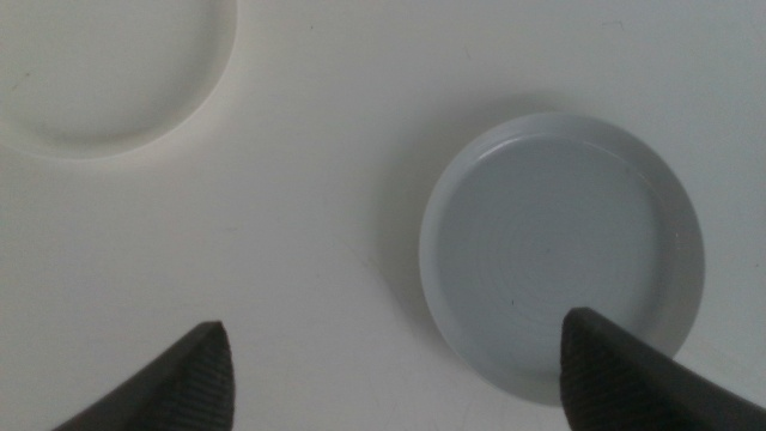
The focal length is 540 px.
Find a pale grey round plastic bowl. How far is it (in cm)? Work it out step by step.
Location: (559, 231)
Opposite edges: (429, 307), (687, 196)
Size in the image = √((687 − 429)² + (307 − 196)²) = 281 px
Real size ≈ 18.0 cm
Distance from the camera = focal length × real size / size in the image = 540 × 18.0 / 281 = 34.6 cm
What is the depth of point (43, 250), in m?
0.324
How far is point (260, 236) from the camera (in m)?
0.337
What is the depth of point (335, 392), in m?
0.327
